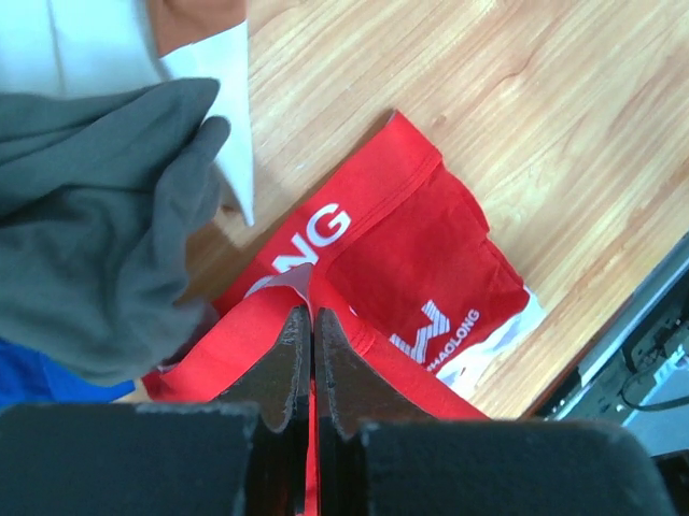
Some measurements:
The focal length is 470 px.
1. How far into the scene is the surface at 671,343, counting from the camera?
About 18.0 inches
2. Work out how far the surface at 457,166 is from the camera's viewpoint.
About 10.4 inches
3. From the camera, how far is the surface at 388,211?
About 9.5 inches
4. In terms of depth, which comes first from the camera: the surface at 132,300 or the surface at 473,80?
The surface at 132,300
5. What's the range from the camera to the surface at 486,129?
About 10.5 inches
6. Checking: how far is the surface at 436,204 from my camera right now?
About 10.2 inches
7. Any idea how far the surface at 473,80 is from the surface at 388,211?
About 3.3 inches
